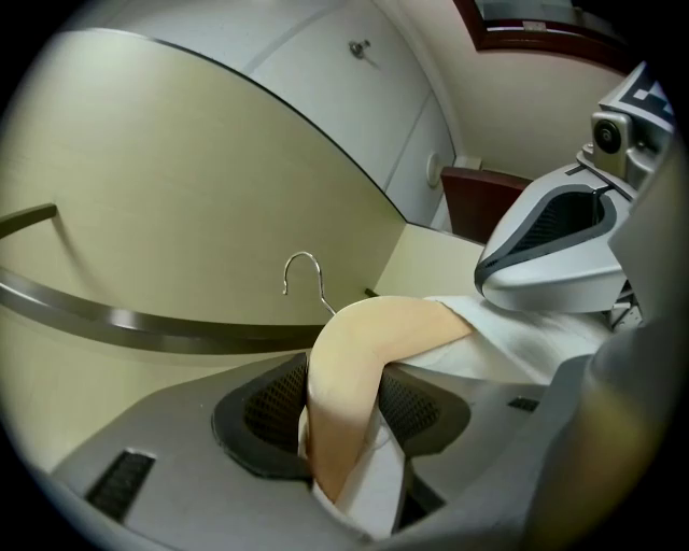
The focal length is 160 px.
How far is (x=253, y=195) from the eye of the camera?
234 mm

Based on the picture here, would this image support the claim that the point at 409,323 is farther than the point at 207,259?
No

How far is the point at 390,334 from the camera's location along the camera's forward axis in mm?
95

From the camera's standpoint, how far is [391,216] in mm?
472

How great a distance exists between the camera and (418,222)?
87.5cm

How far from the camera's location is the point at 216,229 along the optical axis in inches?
8.62

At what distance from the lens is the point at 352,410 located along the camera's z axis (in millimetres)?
73

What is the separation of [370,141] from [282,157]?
41.5 centimetres

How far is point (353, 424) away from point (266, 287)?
299 mm

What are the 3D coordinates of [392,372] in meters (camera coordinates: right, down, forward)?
(0.026, 0.053, 0.077)

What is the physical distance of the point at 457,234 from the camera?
672 mm

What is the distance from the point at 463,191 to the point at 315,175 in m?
0.49

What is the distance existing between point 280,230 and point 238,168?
13.0 cm

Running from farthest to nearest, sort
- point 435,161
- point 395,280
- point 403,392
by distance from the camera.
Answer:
point 435,161 > point 395,280 > point 403,392

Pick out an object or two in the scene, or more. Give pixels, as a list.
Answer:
- wooden hanger (361,345)

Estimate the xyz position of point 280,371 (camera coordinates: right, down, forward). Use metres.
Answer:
(-0.029, 0.046, 0.067)

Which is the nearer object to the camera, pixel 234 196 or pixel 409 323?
pixel 409 323

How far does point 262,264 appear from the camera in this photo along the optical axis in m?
0.29
